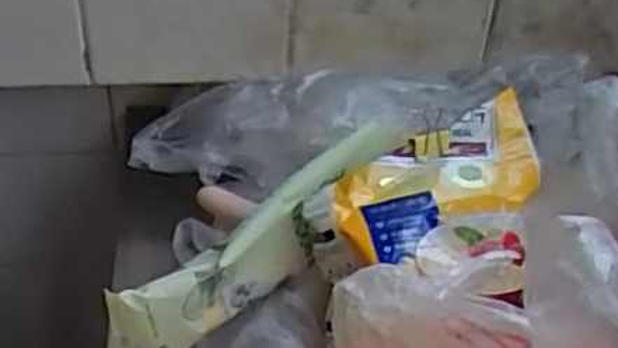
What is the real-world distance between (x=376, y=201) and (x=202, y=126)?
15.6 cm

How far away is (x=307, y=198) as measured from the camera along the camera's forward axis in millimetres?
577

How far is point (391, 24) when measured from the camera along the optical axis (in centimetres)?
67.4

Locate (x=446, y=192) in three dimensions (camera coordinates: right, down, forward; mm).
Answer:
(89, 13, 579)

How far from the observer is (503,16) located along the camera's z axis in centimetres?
67.7

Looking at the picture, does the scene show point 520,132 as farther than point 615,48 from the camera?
No

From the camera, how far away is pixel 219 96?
2.228 feet

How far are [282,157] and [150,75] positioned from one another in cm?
11.8

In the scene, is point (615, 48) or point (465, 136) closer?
point (465, 136)

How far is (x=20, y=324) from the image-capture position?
931mm

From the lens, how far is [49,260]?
899 mm

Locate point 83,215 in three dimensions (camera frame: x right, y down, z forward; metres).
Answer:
(-0.230, 0.042, 0.875)

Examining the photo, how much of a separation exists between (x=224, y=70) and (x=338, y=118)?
0.100 meters

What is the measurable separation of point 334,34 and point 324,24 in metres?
0.012

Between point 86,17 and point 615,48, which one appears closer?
point 86,17

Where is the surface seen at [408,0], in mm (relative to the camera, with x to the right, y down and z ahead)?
(72, -126, 661)

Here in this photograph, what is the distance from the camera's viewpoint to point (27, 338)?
36.99 inches

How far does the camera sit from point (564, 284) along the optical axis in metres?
0.381

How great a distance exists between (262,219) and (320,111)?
0.399 feet

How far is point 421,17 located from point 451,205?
0.562 feet

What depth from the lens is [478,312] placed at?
1.431 ft
